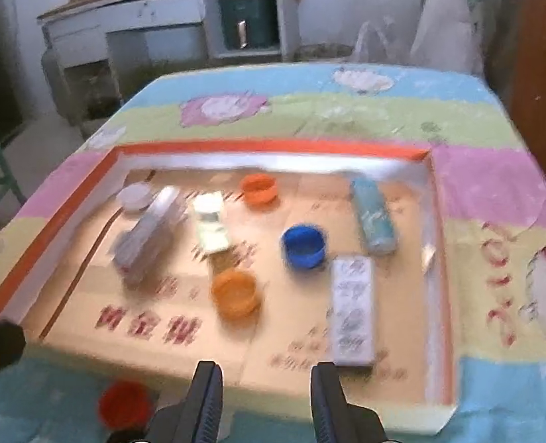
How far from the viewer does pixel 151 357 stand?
22.9 centimetres

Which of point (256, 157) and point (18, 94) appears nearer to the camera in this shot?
point (256, 157)

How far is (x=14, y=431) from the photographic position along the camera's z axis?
0.627 feet

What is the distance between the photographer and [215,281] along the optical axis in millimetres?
253

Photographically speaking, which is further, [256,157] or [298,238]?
[256,157]

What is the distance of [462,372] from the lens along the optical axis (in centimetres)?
20.1

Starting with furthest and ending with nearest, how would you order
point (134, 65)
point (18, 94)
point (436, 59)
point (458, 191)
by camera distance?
point (18, 94), point (134, 65), point (436, 59), point (458, 191)

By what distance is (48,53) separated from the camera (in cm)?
187.5

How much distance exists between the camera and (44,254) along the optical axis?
0.960 feet

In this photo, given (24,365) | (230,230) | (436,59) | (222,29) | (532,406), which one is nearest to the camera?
(532,406)

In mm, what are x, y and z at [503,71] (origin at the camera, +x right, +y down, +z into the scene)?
(857, -586, 1295)

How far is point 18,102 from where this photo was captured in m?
2.425

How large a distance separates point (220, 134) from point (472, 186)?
26.9cm

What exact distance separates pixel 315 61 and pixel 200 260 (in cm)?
163.4

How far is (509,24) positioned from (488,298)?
1.474 m

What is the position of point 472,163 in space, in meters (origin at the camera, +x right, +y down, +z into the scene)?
(0.193, -0.060, 0.364)

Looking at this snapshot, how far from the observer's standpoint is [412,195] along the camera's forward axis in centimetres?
31.7

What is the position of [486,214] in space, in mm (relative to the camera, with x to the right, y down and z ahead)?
(174, -9, 304)

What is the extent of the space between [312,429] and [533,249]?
0.216m

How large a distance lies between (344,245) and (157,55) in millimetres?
2005

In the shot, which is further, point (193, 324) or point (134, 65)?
point (134, 65)

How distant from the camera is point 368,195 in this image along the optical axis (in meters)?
0.308

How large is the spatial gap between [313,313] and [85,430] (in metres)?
0.153
